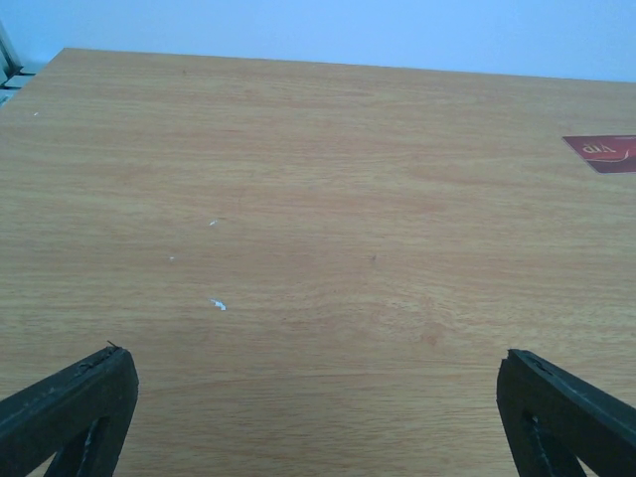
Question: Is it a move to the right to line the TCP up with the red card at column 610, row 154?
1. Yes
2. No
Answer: 1. Yes

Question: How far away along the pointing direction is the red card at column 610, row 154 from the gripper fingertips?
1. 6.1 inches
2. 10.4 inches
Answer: 2. 10.4 inches

